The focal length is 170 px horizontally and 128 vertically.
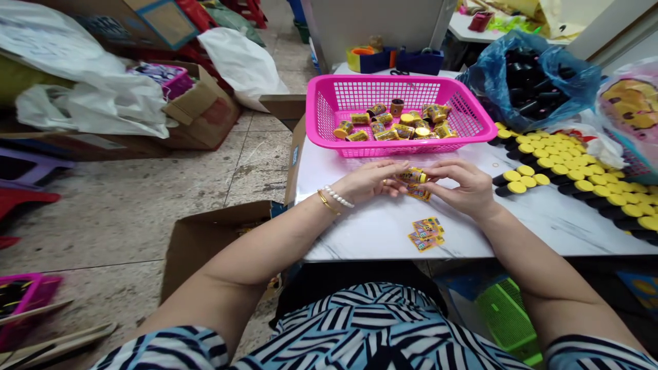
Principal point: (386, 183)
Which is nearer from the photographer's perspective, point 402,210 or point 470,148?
point 402,210

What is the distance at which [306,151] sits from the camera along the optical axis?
1.186ft

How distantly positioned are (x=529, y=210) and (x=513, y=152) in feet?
0.624

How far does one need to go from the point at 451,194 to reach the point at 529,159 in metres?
0.312

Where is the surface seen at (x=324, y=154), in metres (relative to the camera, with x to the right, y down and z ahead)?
(-0.134, -0.084, 0.361)

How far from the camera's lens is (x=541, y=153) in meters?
0.373

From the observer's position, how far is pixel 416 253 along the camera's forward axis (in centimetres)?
28.3

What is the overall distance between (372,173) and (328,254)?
0.623 feet

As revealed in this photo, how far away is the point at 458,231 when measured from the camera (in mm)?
306

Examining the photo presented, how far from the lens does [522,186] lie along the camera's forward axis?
0.321 m

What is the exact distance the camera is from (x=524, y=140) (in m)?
0.388

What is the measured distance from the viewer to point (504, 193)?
361 mm

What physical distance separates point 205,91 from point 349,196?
55.60 inches

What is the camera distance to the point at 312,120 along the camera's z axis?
28.5 cm

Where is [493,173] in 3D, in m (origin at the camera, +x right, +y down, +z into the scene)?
(0.246, -0.029, 0.380)

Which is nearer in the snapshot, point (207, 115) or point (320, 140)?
point (320, 140)

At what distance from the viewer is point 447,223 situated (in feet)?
1.023

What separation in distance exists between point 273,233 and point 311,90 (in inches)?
13.63

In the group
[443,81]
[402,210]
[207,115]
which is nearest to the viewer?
[402,210]

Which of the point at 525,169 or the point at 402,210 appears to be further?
the point at 525,169

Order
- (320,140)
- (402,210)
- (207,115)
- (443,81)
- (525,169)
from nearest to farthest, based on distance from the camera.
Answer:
1. (320,140)
2. (402,210)
3. (525,169)
4. (443,81)
5. (207,115)

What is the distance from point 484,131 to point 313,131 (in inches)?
12.77

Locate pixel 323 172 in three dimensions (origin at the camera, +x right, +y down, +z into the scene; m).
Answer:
(-0.127, -0.029, 0.338)
